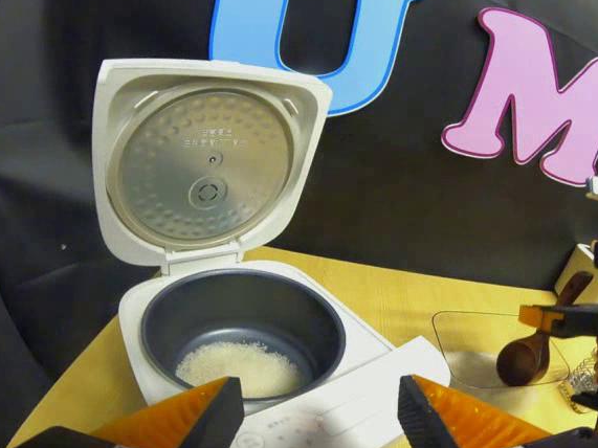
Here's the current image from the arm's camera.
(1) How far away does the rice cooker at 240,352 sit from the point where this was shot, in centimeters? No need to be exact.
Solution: ~39 cm
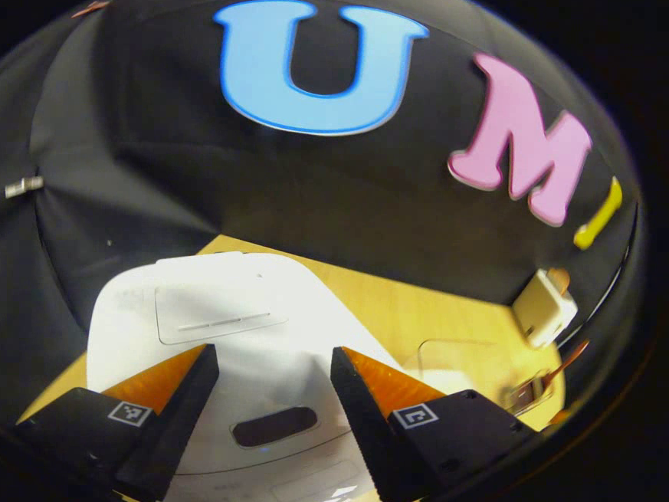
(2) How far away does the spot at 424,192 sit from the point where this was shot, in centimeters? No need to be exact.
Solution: ~41 cm
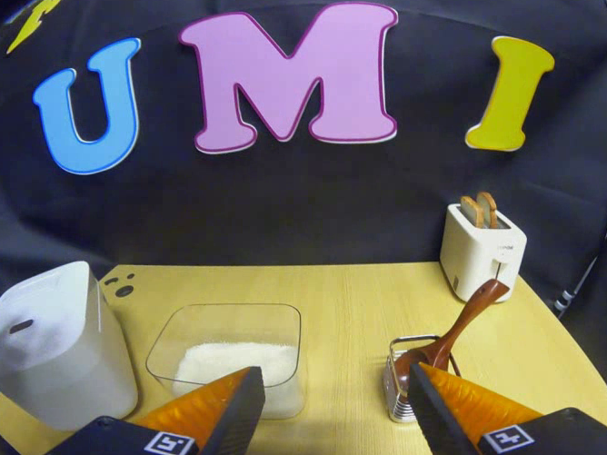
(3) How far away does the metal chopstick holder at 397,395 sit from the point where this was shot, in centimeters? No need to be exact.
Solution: ~26 cm
